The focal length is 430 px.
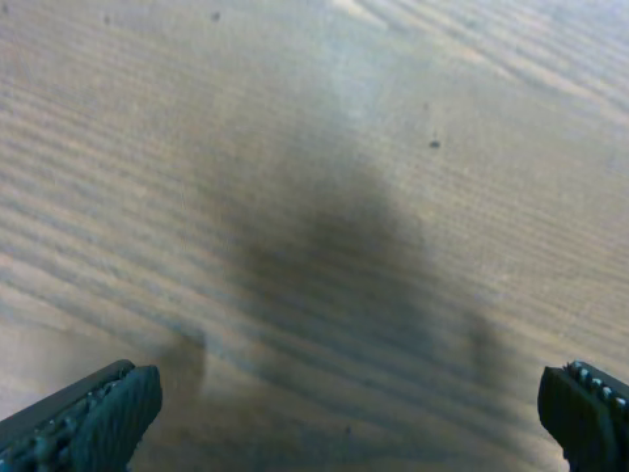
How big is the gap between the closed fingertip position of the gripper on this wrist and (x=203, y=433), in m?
0.054

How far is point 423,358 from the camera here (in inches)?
5.62

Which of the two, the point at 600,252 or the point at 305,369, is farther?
the point at 600,252

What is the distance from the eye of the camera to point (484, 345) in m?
0.148

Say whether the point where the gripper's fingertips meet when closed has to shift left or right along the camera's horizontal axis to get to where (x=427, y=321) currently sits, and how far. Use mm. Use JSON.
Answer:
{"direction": "right", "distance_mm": 33}

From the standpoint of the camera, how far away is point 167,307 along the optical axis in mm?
139

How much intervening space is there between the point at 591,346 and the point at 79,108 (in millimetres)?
214

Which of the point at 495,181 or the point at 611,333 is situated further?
the point at 495,181

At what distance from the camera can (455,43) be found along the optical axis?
21.9cm

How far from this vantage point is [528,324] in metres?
0.154

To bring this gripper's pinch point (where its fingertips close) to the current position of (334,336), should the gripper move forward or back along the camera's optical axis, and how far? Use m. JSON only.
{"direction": "forward", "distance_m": 0.047}

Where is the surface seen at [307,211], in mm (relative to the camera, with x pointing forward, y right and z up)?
(161, -2, 9)

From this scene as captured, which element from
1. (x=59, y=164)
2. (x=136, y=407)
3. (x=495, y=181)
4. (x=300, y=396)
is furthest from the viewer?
(x=495, y=181)

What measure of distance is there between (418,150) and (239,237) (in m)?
0.087

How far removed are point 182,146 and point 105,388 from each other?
0.102m

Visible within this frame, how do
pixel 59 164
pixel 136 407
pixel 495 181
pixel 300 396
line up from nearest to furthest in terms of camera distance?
pixel 136 407 → pixel 300 396 → pixel 59 164 → pixel 495 181

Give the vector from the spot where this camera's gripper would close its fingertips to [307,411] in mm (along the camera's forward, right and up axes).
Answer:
(36, -9, -20)

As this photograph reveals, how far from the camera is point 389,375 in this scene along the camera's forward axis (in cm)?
13.9

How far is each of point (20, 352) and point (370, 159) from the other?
0.440ft

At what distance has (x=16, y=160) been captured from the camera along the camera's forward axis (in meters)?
0.153

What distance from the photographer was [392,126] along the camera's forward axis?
7.35 inches

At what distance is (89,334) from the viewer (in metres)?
0.132

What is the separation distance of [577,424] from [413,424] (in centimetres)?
5.8

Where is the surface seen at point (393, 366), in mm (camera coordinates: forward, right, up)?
(140, 27, -44)

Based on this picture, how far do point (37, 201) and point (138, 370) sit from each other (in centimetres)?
7.4

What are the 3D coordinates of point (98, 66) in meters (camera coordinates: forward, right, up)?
(0.176, -0.085, 0.067)

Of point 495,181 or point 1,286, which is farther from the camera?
point 495,181
